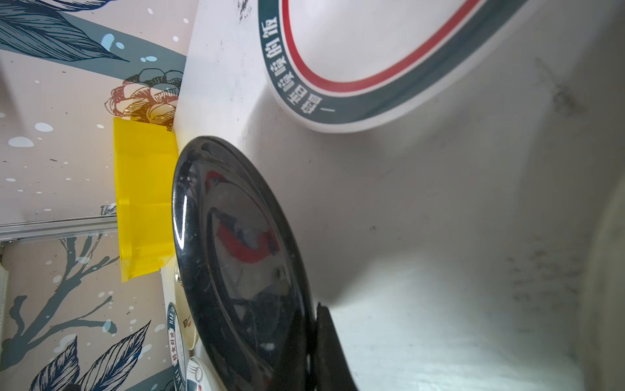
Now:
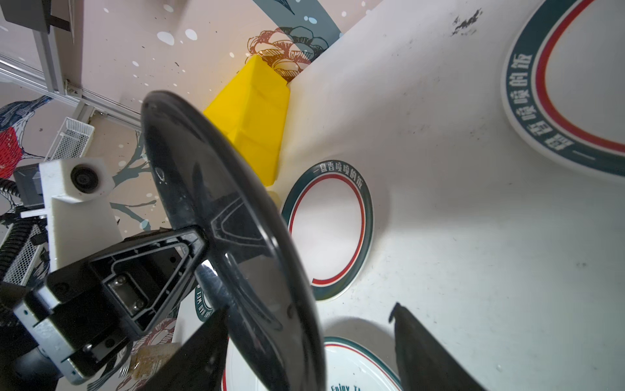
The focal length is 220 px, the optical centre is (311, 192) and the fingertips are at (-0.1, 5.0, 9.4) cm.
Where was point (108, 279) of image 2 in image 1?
out of view
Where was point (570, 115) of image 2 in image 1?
[316, 68]
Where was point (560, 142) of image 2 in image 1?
[312, 103]
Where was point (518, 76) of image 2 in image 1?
[272, 44]
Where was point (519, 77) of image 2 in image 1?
[273, 46]
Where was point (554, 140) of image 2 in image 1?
[308, 103]
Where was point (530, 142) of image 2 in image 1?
[294, 116]
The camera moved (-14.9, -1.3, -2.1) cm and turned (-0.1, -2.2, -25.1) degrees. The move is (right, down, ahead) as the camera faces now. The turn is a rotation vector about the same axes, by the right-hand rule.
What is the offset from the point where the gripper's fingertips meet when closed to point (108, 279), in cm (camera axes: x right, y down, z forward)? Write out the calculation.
Same point in image 1: out of view, so can't triangulate
Depth: about 15.4 cm
Right of the camera: about -14.3 cm
Down from the camera: about 5.7 cm
From the fingertips = (right, down, depth) - fingertips = (-14.3, 5.7, 15.4) - (-0.1, 5.0, 9.4) = (-14.2, 0.7, 6.0) cm
Between the fingers? no
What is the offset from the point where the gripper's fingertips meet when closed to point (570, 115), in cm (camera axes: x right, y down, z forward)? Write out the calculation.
Same point in image 1: (316, 68)
Lens distortion: small
Without the rotation = (316, 68) rotated by (0.1, 2.2, 25.1) degrees = (377, 82)
Parallax in x = 377 - 570 = -193 px
Pixels from centre = 377 - 311 = 66 px
Depth = (focal length * move right - pixels from centre * move ahead) / parallax = (220 * (-14.9) - 66 * (-2.1)) / (-193) = (-3278 - (-138.6)) / (-193) = -3139.4 / (-193) = 16.3 cm
Right of the camera: about 19.3 cm
Down from the camera: about -5.4 cm
From the fingertips = (right, down, depth) - fingertips = (19.3, -5.4, 16.3) - (-0.1, 5.0, 9.4) = (19.4, -10.4, 6.9) cm
Between the fingers? no
